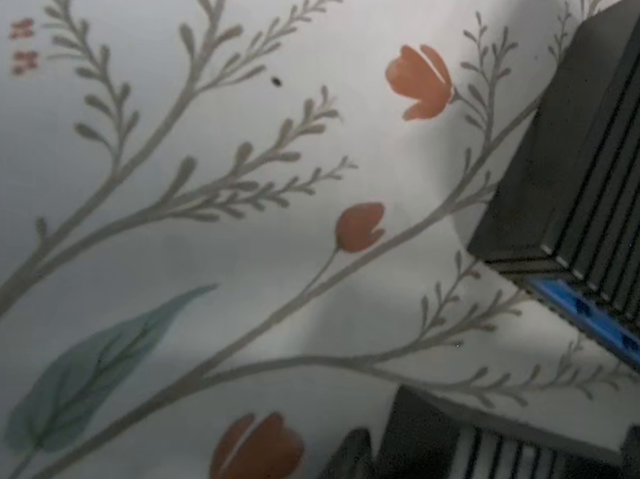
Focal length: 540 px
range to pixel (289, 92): 0.111 metres
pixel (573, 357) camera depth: 0.121 metres
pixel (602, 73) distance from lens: 0.100 metres
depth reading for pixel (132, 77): 0.106 metres
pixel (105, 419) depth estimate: 0.105 metres
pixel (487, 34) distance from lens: 0.120 metres
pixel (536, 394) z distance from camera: 0.119 metres
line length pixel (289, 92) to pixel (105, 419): 0.058 metres
